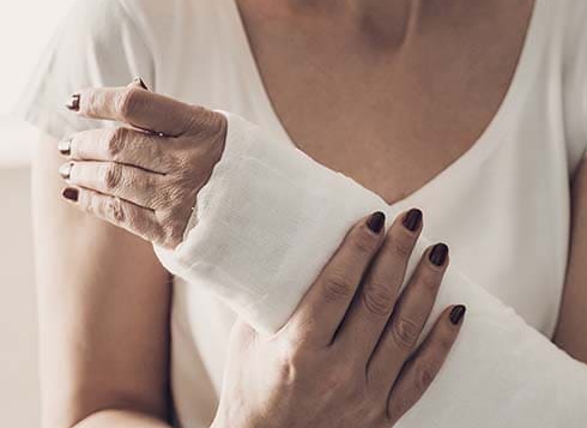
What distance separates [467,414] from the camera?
1.14 metres

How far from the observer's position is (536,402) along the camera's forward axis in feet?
3.82

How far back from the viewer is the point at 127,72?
134 centimetres

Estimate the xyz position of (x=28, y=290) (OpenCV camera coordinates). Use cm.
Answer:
(-45, 13, 309)

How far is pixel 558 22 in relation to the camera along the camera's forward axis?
4.42ft

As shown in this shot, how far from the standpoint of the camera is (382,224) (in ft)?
3.55

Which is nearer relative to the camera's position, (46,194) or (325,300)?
(325,300)

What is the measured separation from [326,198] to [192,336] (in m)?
0.28

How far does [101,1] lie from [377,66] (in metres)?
0.21

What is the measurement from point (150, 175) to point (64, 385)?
34 cm

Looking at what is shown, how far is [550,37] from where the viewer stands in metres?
1.34

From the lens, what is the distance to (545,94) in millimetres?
1329

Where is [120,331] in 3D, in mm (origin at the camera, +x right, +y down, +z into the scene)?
(-127, 86, 1315)

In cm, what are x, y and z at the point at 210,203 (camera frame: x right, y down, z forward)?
(-5, -1, 105)

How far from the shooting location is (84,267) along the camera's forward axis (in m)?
1.31

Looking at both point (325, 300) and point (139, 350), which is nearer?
point (325, 300)

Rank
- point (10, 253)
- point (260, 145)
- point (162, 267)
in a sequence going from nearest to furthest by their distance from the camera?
1. point (260, 145)
2. point (162, 267)
3. point (10, 253)

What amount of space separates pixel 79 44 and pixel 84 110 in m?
0.32

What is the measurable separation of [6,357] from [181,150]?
6.88 feet

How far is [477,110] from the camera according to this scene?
1346mm

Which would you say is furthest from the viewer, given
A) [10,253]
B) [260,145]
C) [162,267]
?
[10,253]

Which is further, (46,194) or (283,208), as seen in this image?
(46,194)

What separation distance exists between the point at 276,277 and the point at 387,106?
0.32 metres
